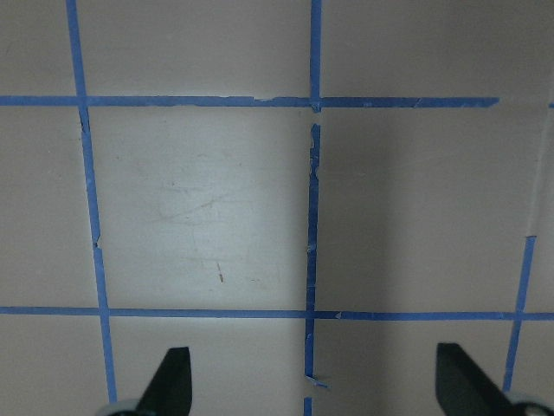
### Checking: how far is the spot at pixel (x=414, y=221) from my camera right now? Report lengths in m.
0.436 metres

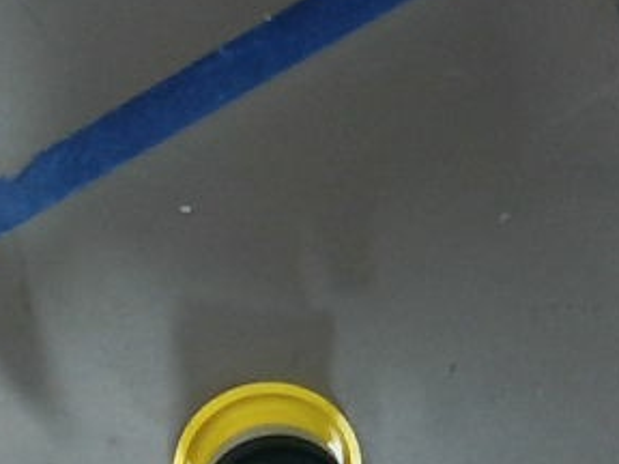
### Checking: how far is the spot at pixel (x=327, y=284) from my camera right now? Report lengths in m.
0.198 metres

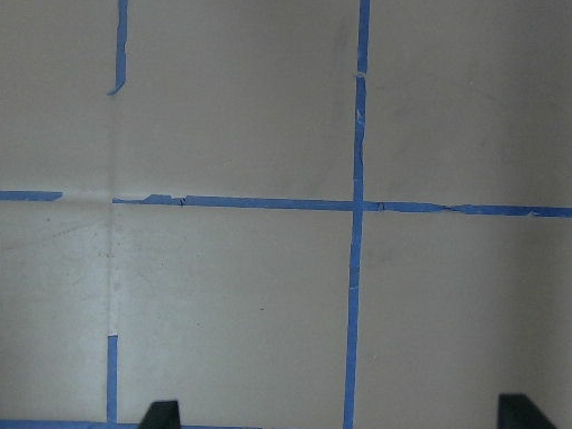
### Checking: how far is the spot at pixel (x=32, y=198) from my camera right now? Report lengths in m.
0.537 metres

